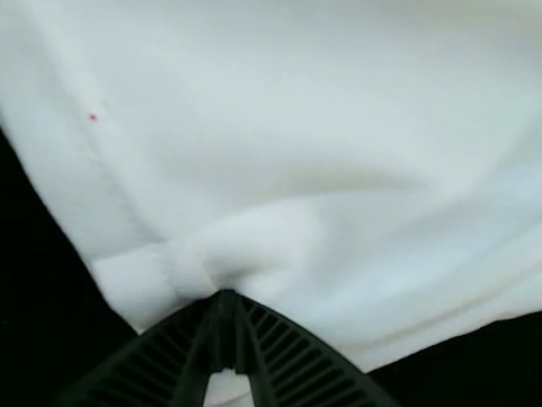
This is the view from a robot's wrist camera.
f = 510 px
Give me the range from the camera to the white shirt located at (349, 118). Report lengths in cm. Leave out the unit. 11.8
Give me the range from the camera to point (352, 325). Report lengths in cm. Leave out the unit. 16.0
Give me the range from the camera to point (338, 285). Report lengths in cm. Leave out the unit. 16.2
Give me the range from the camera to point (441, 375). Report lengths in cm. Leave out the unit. 14.5
